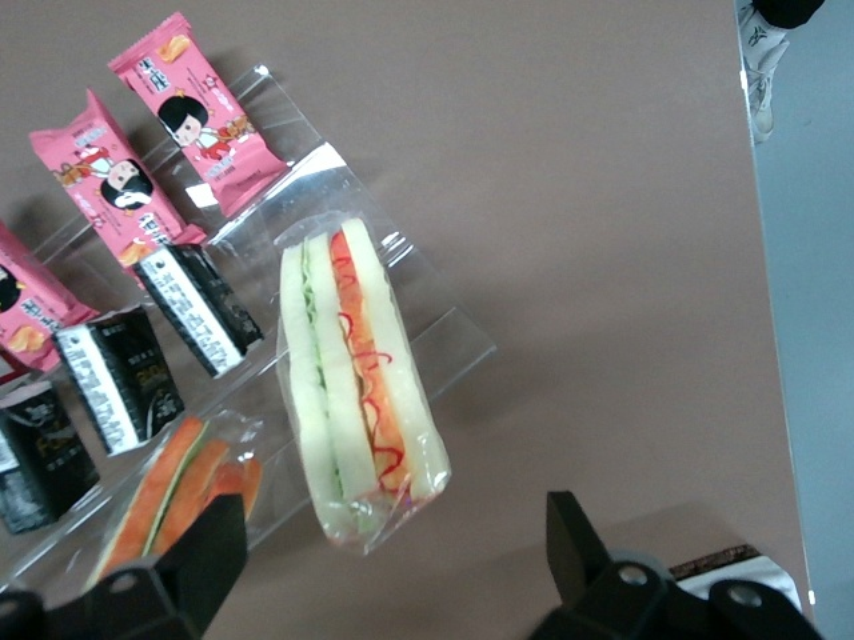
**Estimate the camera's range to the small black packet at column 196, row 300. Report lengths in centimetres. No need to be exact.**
Around 27 cm.

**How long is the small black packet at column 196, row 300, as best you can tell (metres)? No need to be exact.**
Somewhere around 0.07 m.

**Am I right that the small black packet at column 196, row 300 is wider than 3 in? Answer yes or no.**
No.

